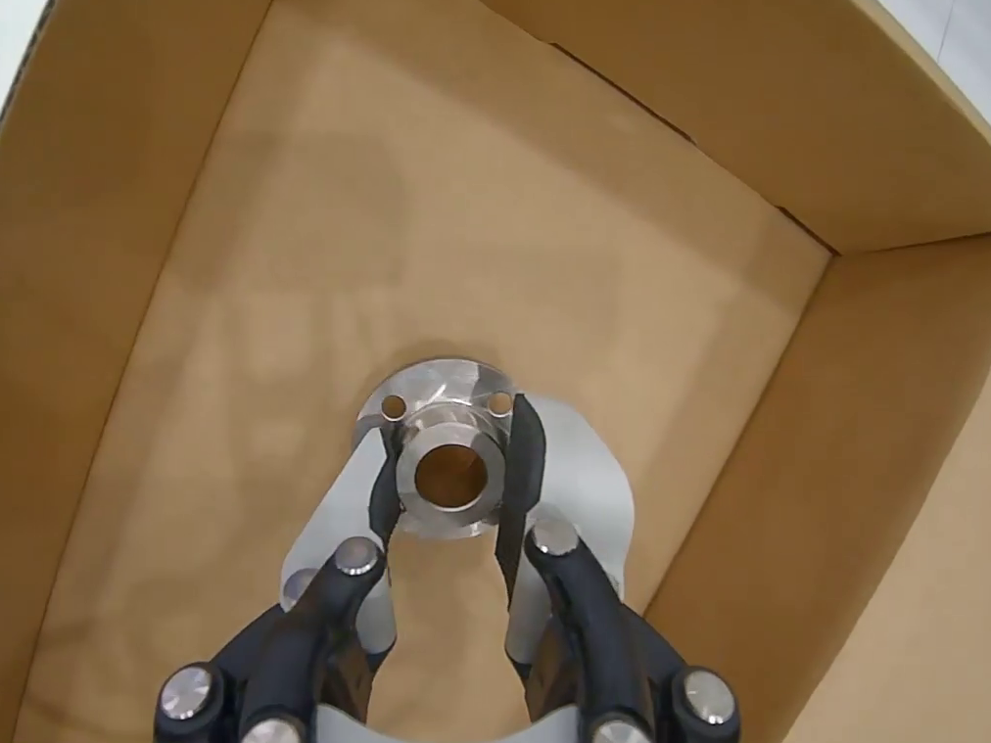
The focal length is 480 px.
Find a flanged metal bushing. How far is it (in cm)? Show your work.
Pixel: (445, 478)
Opposite edges: (419, 535), (442, 359)
Size in pixels = √((442 - 419)² + (535 - 359)²) = 177 px
Physical size ≈ 5.4 cm
Depth = focal length · physical size / size in pixels = 480 · 5.4 / 177 = 14.6 cm
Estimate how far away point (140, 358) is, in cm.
13.8
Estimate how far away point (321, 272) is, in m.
0.142
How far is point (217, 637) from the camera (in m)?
0.161
